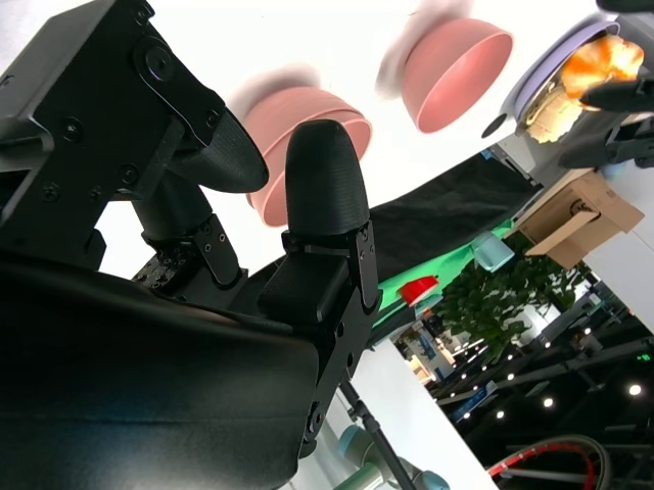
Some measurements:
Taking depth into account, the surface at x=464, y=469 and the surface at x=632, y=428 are three hundred twenty-eight centimetres apart.
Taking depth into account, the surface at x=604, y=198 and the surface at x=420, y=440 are one hundred thirty-eight centimetres apart.
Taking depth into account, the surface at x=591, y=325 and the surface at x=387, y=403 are four hundred twenty-eight centimetres apart.
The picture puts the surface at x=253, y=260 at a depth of fifty-six centimetres.
